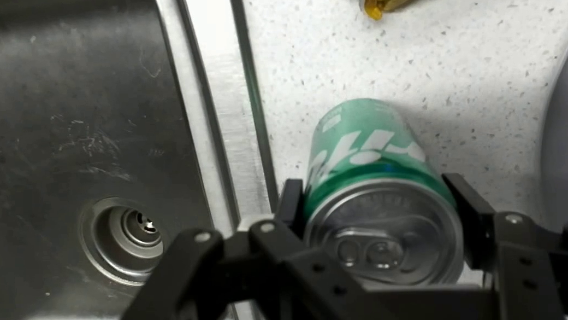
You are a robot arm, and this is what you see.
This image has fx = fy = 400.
Which one is more in the foreground, the can at (367, 151) or the surface at (59, 68)?

the can at (367, 151)

Which one is more in the foreground, the surface at (127, 46) or the surface at (28, 255)?

the surface at (127, 46)

Which one is more in the foreground, the surface at (84, 76) or the surface at (350, 151)?

the surface at (350, 151)

Which one is more in the foreground, the surface at (129, 43) or the surface at (123, 234)?

the surface at (129, 43)

If you stretched a string from the can at (367, 151) straight to the surface at (127, 46), how long would it be?

around 30.8 centimetres

